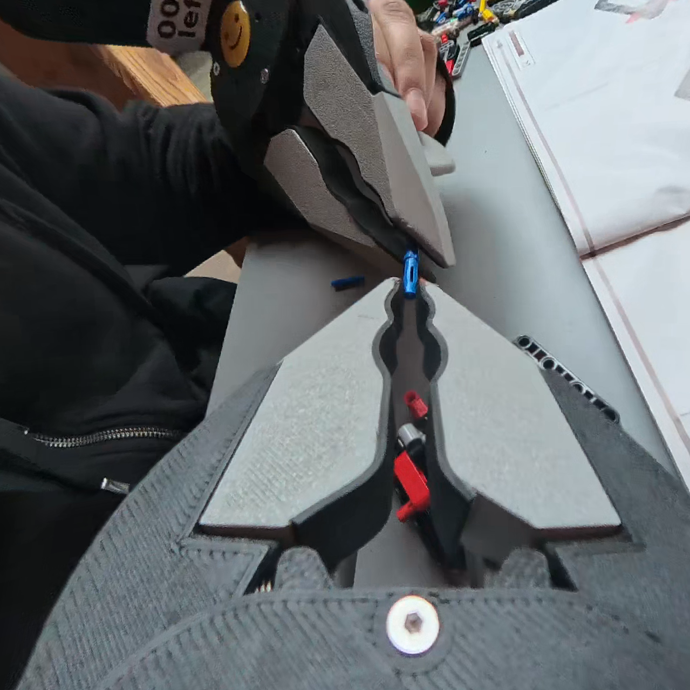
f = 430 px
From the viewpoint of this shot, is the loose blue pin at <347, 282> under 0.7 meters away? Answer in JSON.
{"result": true}
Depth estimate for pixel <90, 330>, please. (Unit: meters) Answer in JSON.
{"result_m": 0.33}
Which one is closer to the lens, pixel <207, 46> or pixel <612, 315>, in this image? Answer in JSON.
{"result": "pixel <612, 315>"}
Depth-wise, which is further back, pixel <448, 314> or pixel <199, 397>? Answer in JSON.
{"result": "pixel <199, 397>"}
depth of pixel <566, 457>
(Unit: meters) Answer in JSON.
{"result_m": 0.07}
